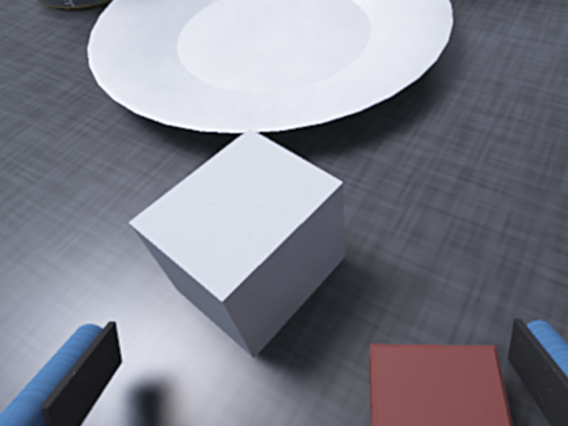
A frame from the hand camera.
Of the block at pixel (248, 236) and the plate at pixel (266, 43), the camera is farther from the plate.
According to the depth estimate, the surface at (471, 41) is two hundred twelve millimetres from the camera.
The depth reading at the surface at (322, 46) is two hundred seventeen millimetres.
